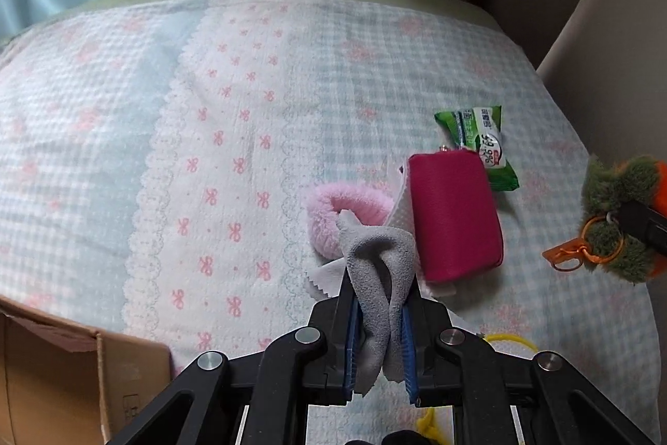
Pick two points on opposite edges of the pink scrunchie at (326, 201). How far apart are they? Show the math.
Physical size ~ 5.7 cm
Edge pixels: (309, 235), (371, 187)
Apparent size = sqrt((371 - 309)**2 + (235 - 187)**2) = 78 px
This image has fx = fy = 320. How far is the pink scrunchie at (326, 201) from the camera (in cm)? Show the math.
Depth = focal length * physical size / apparent size = 320 * 5.7 / 78 = 23.4 cm
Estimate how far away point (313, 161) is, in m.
0.290
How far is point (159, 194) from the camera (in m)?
0.238
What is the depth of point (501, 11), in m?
0.588
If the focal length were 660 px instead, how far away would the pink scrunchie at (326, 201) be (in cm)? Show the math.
Depth = focal length * physical size / apparent size = 660 * 5.7 / 78 = 48.2 cm
